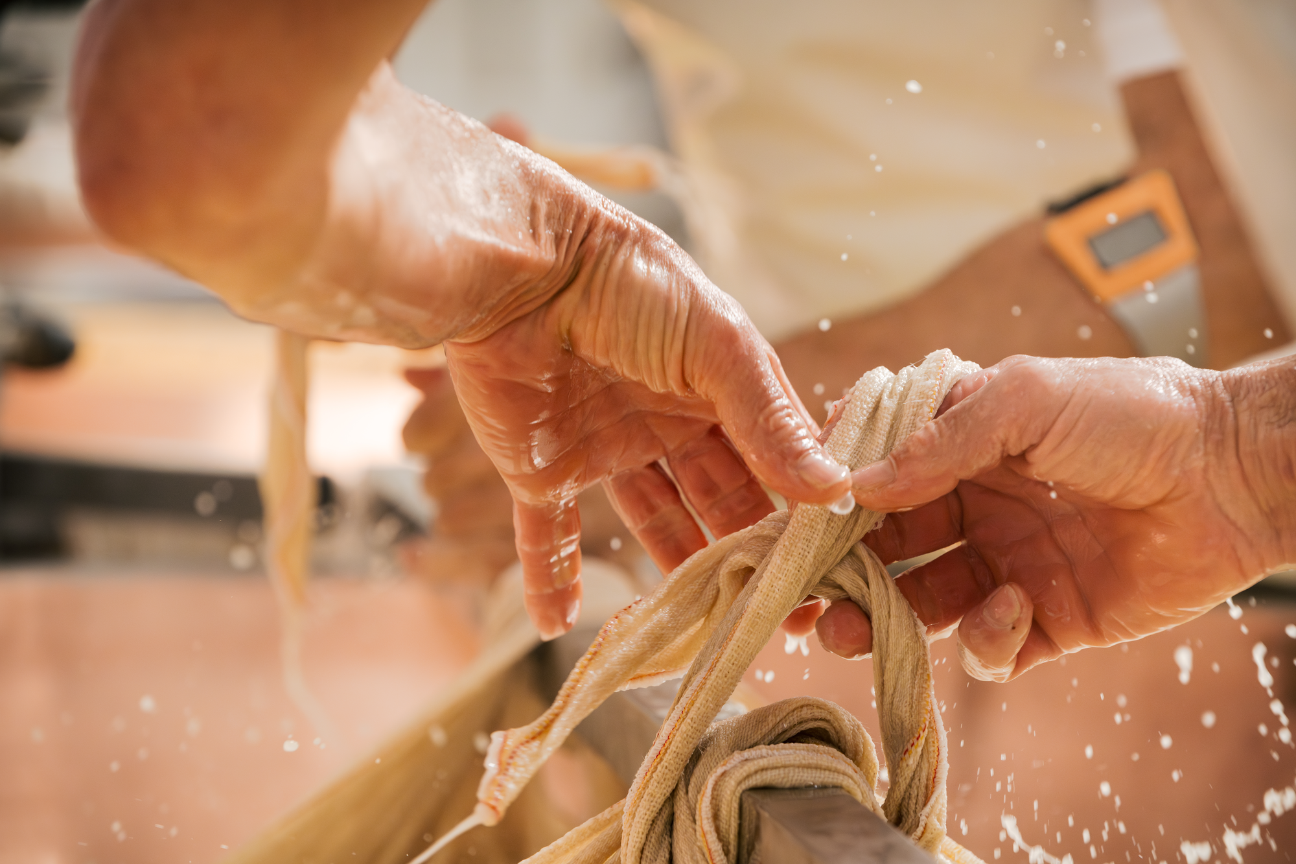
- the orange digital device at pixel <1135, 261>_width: 6.7 cm.
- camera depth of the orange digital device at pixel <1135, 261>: 72.3 cm.
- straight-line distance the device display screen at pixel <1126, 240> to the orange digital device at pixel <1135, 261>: 1.4 cm.
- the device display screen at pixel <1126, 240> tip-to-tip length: 4.1 cm.
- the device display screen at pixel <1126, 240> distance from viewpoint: 72.8 cm.
